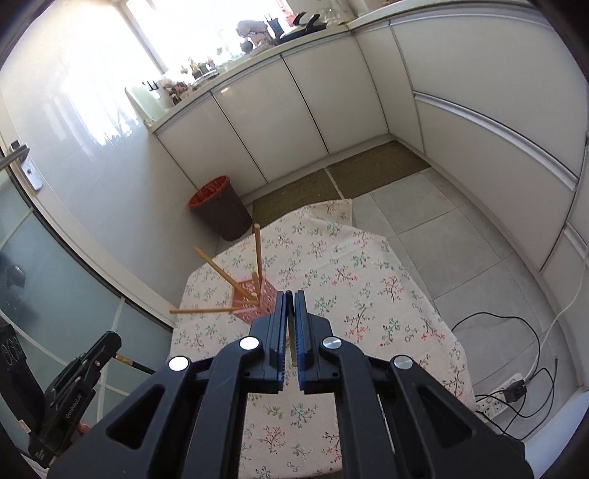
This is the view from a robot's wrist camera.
### Tell me the distance from the viewpoint to the surface at (244,277). Report lengths in centimetres. Digits only.
59.6

### Tell me the distance from the viewpoint to the surface at (307,253). Report lengths in centimetres. Digits only.
55.6

### Tell me the distance from the viewpoint to the surface at (181,343). Report lengths in centimetres. Digits only.
53.4

### Tell me the distance from the viewpoint to the surface at (245,324). Report lengths in centimetres. Digits only.
49.1

